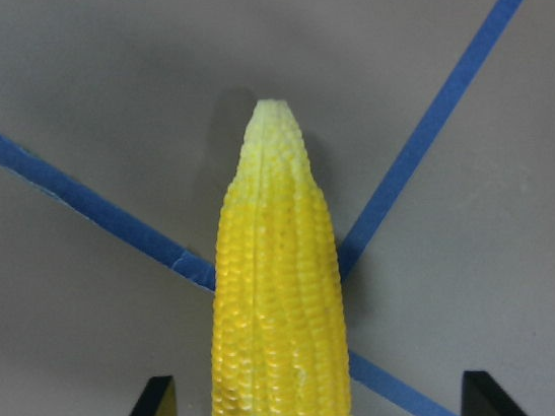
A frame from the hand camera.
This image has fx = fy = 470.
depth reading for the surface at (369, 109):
197mm
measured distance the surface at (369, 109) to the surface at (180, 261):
100mm
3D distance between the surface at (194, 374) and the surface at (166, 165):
85mm
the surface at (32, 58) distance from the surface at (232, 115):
76mm
